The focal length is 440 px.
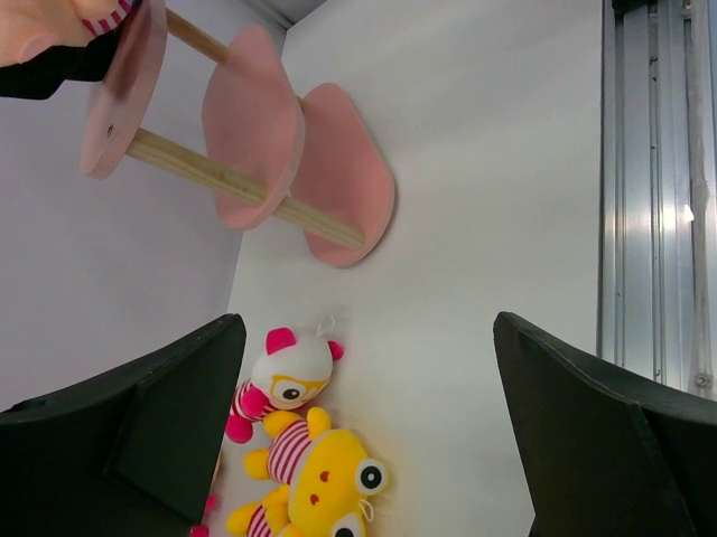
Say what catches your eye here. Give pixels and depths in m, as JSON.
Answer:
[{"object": "white-faced doll", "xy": [289, 375], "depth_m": 0.548}, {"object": "shelf", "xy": [347, 179], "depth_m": 0.686}, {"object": "yellow doll", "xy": [325, 487], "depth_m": 0.478}]

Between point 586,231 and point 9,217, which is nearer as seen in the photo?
point 586,231

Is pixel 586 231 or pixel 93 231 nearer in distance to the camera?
pixel 586 231

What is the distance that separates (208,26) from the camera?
0.928 meters

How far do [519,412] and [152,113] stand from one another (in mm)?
922

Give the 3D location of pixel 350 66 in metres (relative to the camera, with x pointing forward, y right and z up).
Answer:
(0.813, -0.026, 0.378)

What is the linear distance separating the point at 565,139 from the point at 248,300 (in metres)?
0.615

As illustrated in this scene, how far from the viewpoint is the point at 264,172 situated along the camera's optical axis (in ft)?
1.713

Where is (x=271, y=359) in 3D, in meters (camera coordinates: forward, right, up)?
(0.544, -0.115, -0.113)

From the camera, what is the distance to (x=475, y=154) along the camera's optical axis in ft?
1.821

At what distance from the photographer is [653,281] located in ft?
1.252

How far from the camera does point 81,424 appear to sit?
0.220 feet

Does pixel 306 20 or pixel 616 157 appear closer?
pixel 616 157

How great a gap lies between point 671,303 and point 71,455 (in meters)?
0.430

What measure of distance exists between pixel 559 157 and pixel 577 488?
0.453m

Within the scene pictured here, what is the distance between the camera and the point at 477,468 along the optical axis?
1.469ft

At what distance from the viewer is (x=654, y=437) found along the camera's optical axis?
0.212 feet

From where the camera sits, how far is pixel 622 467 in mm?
73
